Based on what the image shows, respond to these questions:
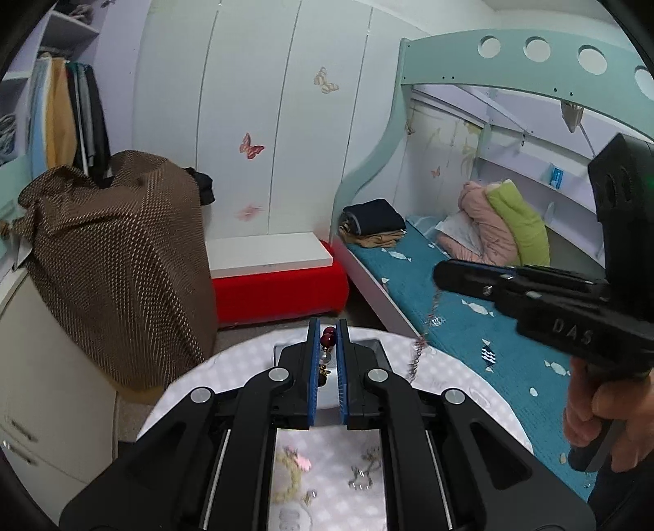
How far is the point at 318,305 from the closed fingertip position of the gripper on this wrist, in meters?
1.208

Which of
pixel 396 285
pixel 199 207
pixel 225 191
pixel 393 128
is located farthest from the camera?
pixel 393 128

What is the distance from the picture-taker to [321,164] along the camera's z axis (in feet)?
4.213

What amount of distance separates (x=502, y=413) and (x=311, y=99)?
4.516 feet

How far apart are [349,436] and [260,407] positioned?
27.1cm

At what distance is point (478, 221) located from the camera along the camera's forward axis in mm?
1202

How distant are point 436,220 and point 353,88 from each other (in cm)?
102.6

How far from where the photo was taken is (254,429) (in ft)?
0.182

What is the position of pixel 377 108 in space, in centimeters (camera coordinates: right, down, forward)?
(27.9, -86.4, 119.9)

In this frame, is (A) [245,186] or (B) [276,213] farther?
(B) [276,213]

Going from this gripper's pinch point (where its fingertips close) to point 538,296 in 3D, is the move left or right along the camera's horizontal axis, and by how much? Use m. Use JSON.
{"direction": "right", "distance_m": 0.090}

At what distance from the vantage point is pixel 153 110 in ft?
2.599

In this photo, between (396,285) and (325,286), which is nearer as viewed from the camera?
(396,285)

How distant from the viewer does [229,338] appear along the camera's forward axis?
3.807 feet

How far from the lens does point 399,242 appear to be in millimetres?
1403

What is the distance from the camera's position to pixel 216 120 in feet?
3.161

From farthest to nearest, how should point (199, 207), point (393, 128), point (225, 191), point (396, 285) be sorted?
1. point (393, 128)
2. point (225, 191)
3. point (396, 285)
4. point (199, 207)

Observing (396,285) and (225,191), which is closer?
(396,285)

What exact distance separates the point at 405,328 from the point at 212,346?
76.6cm

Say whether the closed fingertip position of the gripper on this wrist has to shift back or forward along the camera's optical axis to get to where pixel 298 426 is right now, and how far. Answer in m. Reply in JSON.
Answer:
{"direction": "back", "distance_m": 0.064}

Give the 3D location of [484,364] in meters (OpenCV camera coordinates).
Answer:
(0.547, 0.355, 0.701)

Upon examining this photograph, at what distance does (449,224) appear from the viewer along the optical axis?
4.465 feet

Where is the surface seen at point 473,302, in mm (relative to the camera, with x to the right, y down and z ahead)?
(670, 184, 1010)

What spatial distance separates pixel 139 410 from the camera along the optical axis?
682 millimetres

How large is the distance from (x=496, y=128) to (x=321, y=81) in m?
1.397

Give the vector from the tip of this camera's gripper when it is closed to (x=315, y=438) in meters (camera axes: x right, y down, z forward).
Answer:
(-0.015, 0.184, 0.127)

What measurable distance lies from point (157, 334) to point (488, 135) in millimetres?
2283
